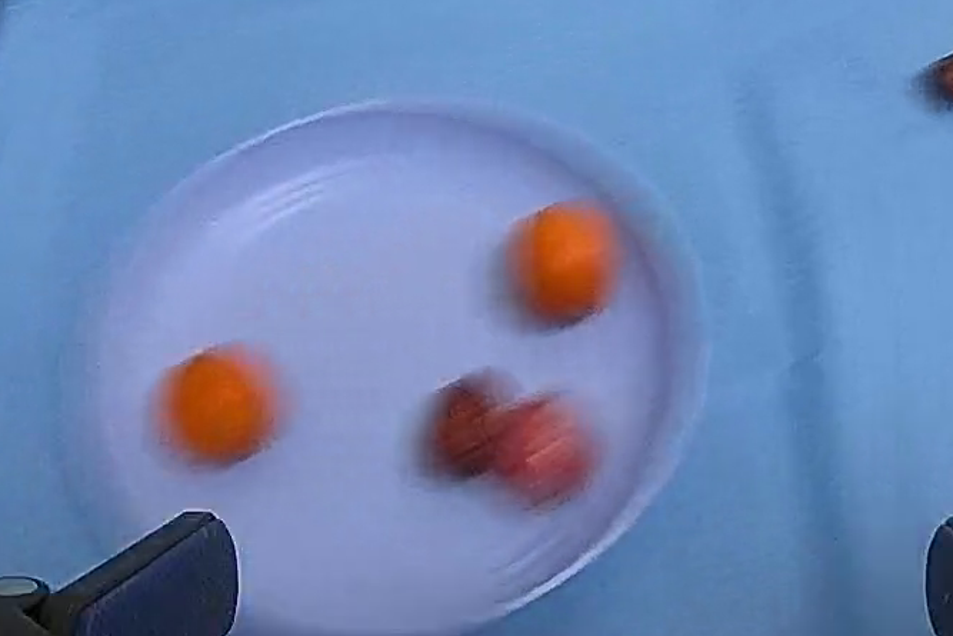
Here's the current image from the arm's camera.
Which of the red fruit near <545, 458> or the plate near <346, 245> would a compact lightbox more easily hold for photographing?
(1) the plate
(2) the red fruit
(2)
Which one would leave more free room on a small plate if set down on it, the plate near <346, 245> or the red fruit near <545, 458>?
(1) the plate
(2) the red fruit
(2)
